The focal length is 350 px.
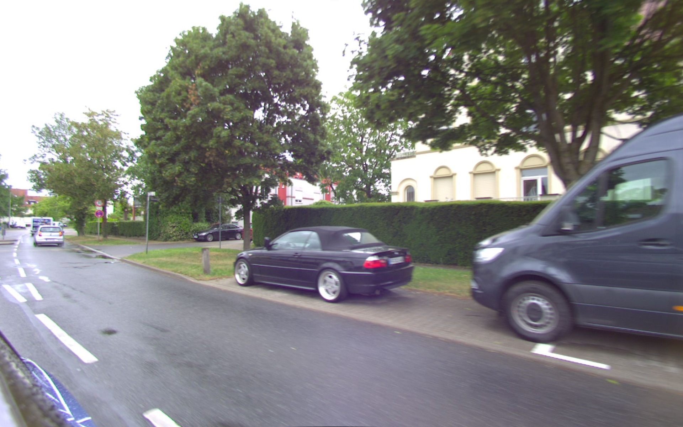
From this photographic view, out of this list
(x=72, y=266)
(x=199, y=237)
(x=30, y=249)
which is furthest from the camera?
(x=199, y=237)

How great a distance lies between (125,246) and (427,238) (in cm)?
2062

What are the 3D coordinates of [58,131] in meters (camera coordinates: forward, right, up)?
(35.91, -28.08, 7.94)

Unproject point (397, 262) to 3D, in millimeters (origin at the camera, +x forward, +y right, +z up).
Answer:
(6449, 1108, -878)

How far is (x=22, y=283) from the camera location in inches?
334

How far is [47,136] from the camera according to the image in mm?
33222

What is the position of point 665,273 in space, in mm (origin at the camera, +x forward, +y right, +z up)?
(3522, 3272, -591)

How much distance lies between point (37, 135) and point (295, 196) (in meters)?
27.2

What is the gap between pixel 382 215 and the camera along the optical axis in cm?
1499

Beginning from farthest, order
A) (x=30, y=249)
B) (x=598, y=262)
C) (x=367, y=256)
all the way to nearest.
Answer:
(x=30, y=249) > (x=367, y=256) > (x=598, y=262)

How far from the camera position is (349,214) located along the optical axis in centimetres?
1612

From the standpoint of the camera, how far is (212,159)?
42.9 feet

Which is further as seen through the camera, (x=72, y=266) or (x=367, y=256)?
(x=72, y=266)

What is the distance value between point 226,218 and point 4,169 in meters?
54.3

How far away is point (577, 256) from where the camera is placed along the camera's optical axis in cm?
400

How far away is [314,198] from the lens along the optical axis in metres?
51.2

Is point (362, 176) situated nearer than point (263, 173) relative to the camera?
No

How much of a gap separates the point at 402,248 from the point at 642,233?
11.8ft

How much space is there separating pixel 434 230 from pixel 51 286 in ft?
37.8

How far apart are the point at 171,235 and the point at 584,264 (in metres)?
30.3

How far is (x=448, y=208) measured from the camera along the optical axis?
1314 centimetres

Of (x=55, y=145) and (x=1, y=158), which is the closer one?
(x=55, y=145)

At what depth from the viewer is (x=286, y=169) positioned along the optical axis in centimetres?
1739
